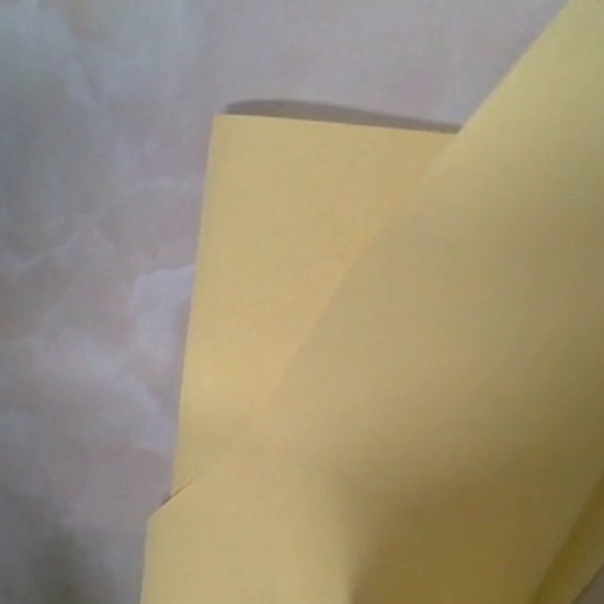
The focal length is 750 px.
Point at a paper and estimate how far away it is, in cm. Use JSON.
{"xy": [419, 462], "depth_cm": 8.4}
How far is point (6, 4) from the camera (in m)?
0.136
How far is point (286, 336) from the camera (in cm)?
9.7
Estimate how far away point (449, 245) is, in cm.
8.0
